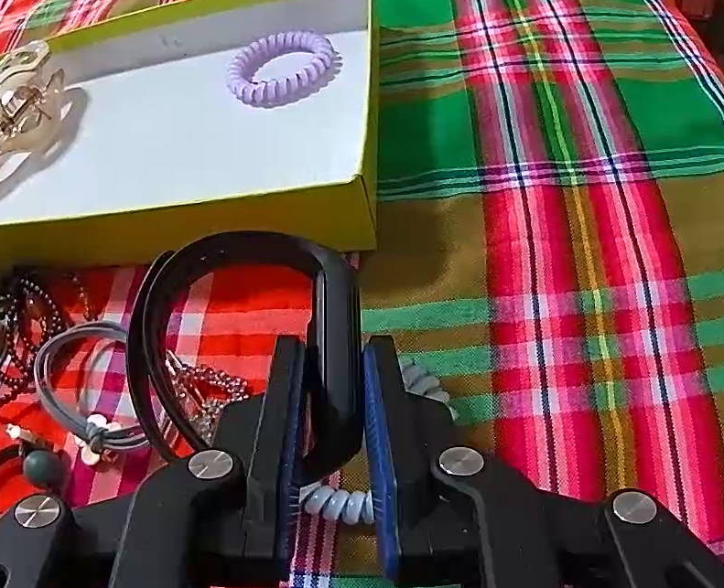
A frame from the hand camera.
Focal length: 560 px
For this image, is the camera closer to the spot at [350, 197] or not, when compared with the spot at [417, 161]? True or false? true
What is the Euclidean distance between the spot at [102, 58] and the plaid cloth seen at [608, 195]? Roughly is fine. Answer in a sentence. They're about 28 centimetres apart.
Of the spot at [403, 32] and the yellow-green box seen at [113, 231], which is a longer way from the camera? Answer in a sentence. The spot at [403, 32] is deeper.
